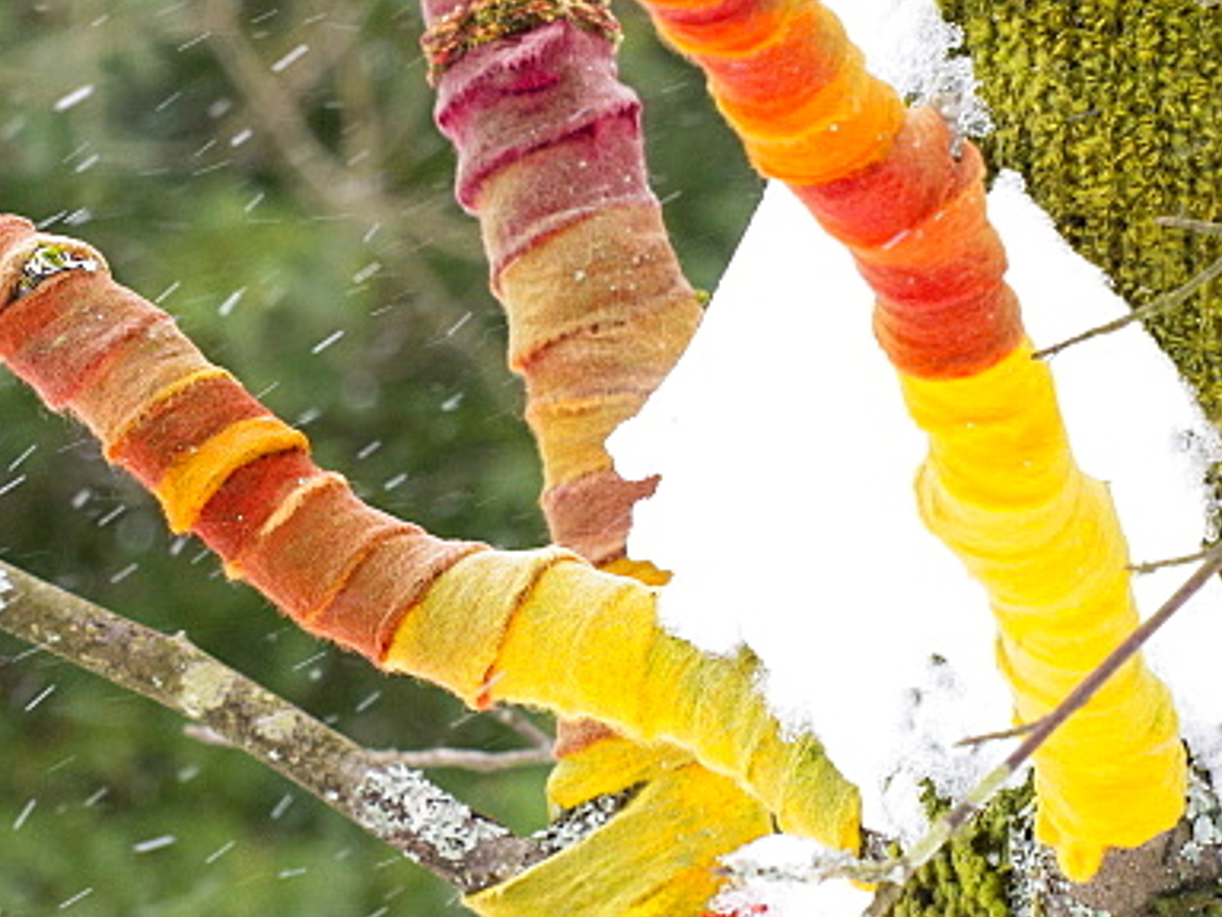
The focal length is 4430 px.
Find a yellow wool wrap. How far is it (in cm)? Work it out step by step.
Location: (1051, 603)
Opposite edges: (975, 380), (1134, 838)
Size in the image = sqrt((1134 - 975)^2 + (838 - 380)^2) = 485 px
Actual size ≈ 14.8 cm
Distance from the camera = focal length * actual size / size in the image = 4430 * 14.8 / 485 = 135.2 cm
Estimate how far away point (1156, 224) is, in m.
1.415
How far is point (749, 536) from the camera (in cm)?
152.4
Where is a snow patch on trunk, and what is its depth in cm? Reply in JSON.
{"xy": [854, 456], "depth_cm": 150.8}
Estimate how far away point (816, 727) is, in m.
1.512
